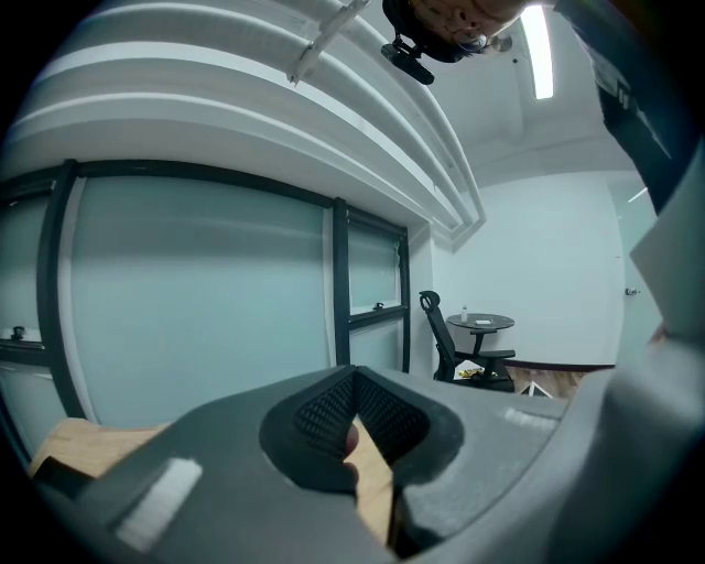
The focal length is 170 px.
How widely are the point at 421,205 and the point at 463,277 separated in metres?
1.204

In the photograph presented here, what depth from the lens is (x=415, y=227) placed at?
1579 mm

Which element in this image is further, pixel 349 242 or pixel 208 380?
pixel 349 242

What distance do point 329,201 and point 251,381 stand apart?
1.200 metres

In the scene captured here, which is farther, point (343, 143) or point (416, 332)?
point (416, 332)

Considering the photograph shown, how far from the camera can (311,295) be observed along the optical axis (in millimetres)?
1018

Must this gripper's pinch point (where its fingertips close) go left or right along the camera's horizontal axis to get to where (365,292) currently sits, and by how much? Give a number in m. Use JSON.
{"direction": "right", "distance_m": 0.094}

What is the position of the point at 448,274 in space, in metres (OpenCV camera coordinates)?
(1.234, -0.114, 1.953)

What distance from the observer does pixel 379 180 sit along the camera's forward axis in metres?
0.972

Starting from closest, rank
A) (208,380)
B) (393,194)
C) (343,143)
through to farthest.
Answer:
(208,380) → (343,143) → (393,194)

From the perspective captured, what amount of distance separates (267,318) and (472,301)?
92.33 inches

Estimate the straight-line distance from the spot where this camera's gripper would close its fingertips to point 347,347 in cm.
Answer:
105.4

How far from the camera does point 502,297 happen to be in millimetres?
1657

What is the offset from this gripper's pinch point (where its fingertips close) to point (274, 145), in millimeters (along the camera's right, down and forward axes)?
(-331, -629, 426)

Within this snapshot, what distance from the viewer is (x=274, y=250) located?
0.864 metres

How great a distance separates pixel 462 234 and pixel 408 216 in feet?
3.994

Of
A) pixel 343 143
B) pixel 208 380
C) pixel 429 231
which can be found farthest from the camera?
pixel 429 231

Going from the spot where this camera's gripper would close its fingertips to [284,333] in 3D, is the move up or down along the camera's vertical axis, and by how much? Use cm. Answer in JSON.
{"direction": "down", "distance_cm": 23.0}

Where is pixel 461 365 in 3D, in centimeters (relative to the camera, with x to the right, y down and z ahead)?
(91.3, 68.7, 117.2)

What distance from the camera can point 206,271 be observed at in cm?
62.7

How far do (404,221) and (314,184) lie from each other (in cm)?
95.1

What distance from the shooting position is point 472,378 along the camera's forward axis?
3.050 ft

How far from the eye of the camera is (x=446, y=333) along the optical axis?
121.4 cm

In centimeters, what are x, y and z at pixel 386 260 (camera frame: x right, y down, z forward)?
(31.7, -22.0, 154.4)

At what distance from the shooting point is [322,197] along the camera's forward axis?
1.009m

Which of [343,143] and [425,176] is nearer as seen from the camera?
[343,143]

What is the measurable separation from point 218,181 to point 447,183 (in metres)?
1.536
